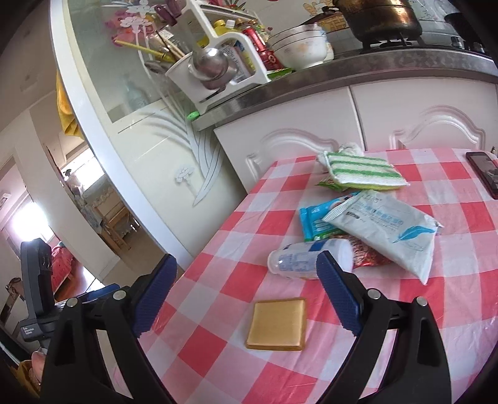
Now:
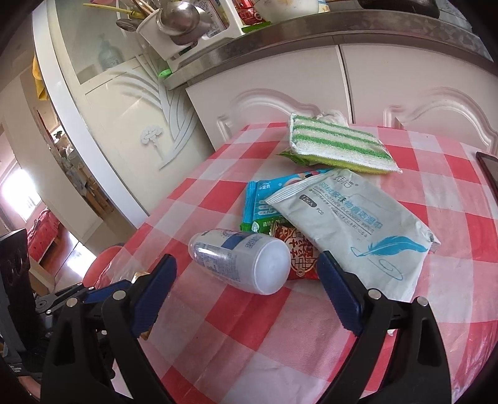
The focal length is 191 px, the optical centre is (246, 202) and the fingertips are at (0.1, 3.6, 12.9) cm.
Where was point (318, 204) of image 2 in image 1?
[360, 216]
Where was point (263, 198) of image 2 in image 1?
[318, 219]
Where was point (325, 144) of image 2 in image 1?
[356, 173]
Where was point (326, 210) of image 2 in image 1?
[366, 219]
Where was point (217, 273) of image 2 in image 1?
[306, 272]
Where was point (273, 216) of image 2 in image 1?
[329, 230]
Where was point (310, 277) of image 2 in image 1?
[364, 264]
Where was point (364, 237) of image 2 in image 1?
[394, 231]
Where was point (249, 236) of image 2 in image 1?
[327, 241]
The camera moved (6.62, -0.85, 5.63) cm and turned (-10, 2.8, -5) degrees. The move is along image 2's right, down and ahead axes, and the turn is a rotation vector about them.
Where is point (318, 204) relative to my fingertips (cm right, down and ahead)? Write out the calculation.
Match in image 1: (360, 216)
Lens distortion: too large to triangulate
Estimated depth ≈ 14.7 cm
Right of the camera ≈ 5.8 cm
Down from the camera ≈ 0.2 cm
From the fingertips = (right, down, depth) - fingertips = (5.8, 0.2, 14.7) - (0.1, 3.6, 12.9) = (5.7, -3.4, 1.8) cm
Would closing now pinch that exact spot? no
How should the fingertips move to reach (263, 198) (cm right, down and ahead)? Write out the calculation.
Match in image 1: (318, 219)
Lens distortion: too large to triangulate
Estimated depth ≈ 19.8 cm
Right of the camera = (x - centre x) * depth / focal length = (263 - 246) * 19.8 / 191 = 1.8 cm
Down from the camera = (y - centre y) * depth / focal length = (198 - 202) * 19.8 / 191 = -0.4 cm
From the fingertips = (right, down, depth) - fingertips = (1.8, -0.4, 19.8) - (0.1, 3.6, 12.9) = (1.7, -4.0, 6.9) cm
Would closing now pinch that exact spot? no
